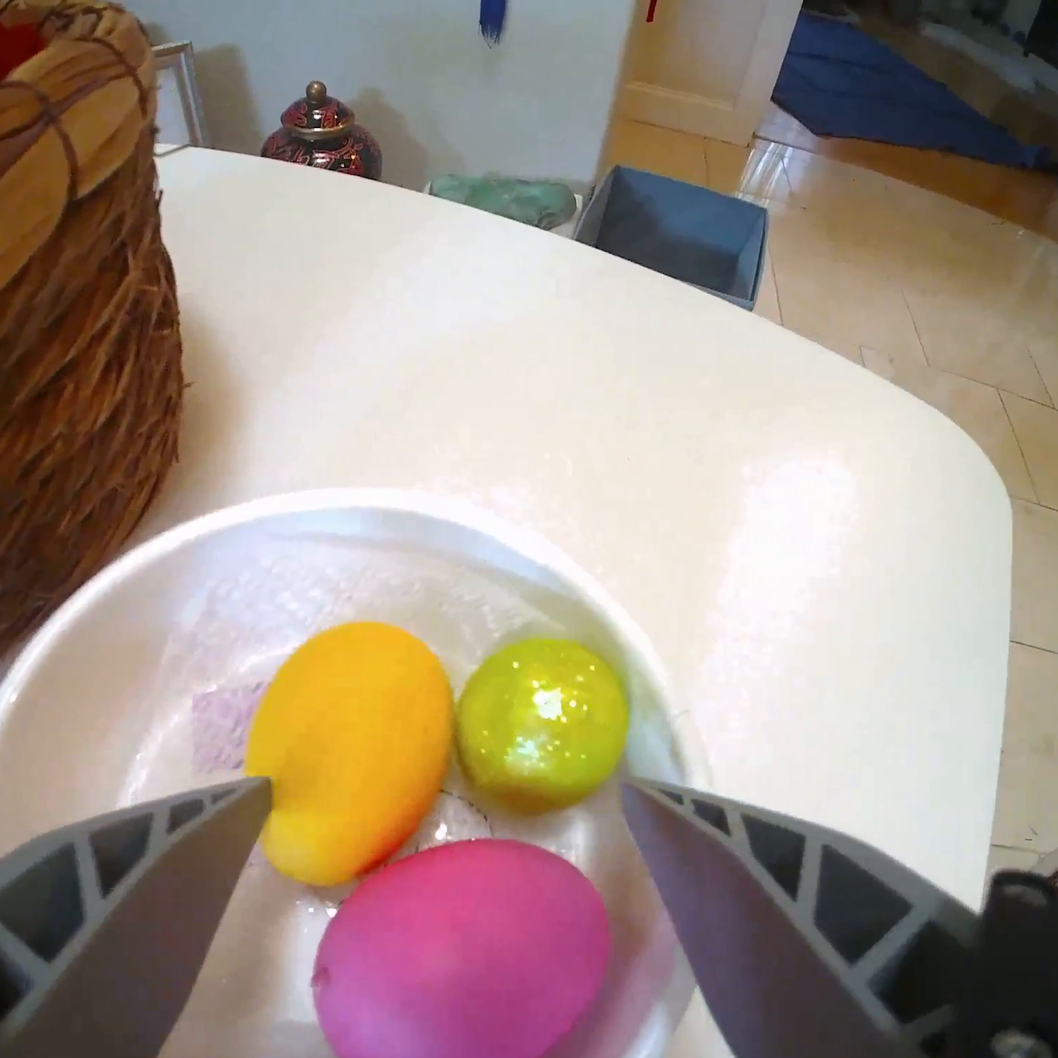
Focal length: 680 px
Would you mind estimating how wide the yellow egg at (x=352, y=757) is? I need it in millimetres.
approximately 41 mm

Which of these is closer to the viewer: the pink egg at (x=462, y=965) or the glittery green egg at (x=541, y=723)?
the pink egg

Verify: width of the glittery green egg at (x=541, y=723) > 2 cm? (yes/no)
yes

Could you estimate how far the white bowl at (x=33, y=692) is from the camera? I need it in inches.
approximately 5.1 in

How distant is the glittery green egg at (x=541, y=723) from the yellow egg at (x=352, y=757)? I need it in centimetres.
approximately 3.7 cm

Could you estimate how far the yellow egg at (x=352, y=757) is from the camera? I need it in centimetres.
approximately 13.1 cm

